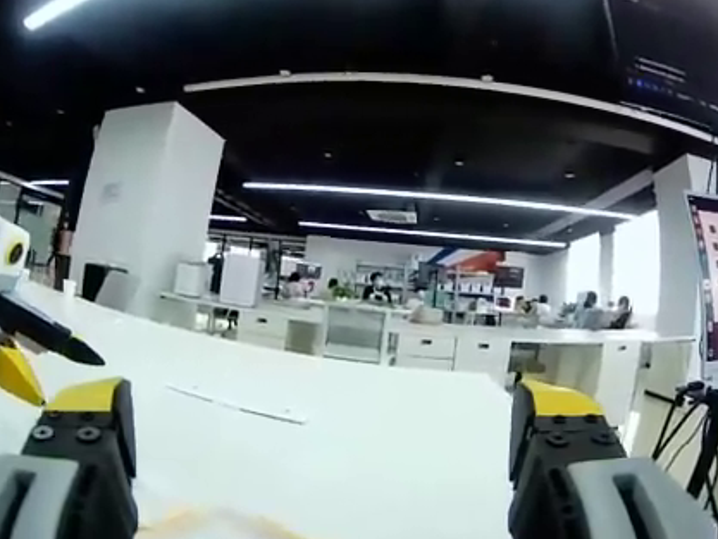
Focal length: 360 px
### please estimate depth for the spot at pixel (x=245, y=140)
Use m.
Approximately 4.024 m

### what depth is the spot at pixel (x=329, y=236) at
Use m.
Approximately 5.518 m

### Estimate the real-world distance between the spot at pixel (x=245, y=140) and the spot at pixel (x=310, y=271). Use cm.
Approximately 222.5 cm

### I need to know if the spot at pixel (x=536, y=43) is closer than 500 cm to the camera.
Yep

